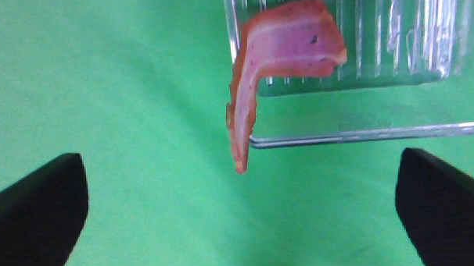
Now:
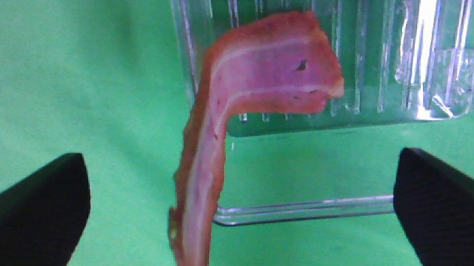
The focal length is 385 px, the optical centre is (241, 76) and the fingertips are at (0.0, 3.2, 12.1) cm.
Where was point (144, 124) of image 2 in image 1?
[194, 86]
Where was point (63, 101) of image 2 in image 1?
[135, 67]
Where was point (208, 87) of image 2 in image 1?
[245, 51]
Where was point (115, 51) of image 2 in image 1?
[174, 29]
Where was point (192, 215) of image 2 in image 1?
[237, 124]
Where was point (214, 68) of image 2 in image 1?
[249, 38]
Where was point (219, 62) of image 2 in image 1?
[252, 35]
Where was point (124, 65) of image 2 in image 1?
[181, 40]
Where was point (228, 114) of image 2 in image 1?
[258, 75]
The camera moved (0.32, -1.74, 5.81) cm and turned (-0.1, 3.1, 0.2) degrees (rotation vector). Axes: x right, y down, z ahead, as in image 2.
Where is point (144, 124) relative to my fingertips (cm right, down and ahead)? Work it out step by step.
In image 1: (194, 86)
Lens distortion: small
With the camera's turn undone = (194, 86) rotated by (0.1, -3.1, -0.2) degrees = (173, 86)
Parallax in y = 86 − 124 = -38 px
Pixels from centre = 86 − 76 = 10 px
Depth = (focal length × move down − pixels from centre × move ahead) ÷ parallax = (385 × (-1.74) − 10 × 5.81) ÷ (-38) = (-669.9 − 58.1) ÷ (-38) = -728 ÷ (-38) = 19.2 cm
Right of the camera = (x − centre x) × depth ÷ focal length = (144 − 241) × 19.2 ÷ 385 = -4.8 cm
Down from the camera = (y − centre y) × depth ÷ focal length = (124 − 76) × 19.2 ÷ 385 = 2.4 cm
Offset = (right, down, depth) − fingertips = (-4.8, 2.4, 19.2) − (0.0, 3.2, 12.1) = (-4.8, -0.8, 7.1) cm
Would the fingertips close on that exact spot? no
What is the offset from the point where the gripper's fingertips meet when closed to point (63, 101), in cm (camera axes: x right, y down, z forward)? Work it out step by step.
In image 1: (135, 67)
Lens distortion: small
With the camera's turn undone = (135, 67) rotated by (0.1, -3.1, -0.2) degrees = (112, 67)
Parallax in x = 112 − 63 = 49 px
Pixels from centre = 112 − 241 = -129 px
Depth = (focal length × move right − pixels from centre × move ahead) ÷ parallax = (385 × 0.32 − (-129) × 5.81) ÷ 49 = (123.2 − (-749.49)) ÷ 49 = 872.69 ÷ 49 = 17.8 cm
Right of the camera = (x − centre x) × depth ÷ focal length = (63 − 241) × 17.8 ÷ 385 = -8.2 cm
Down from the camera = (y − centre y) × depth ÷ focal length = (101 − 76) × 17.8 ÷ 385 = 1.2 cm
Offset = (right, down, depth) − fingertips = (-8.2, 1.2, 17.8) − (0.0, 3.2, 12.1) = (-8.2, -2.0, 5.7) cm
Would the fingertips close on that exact spot? no
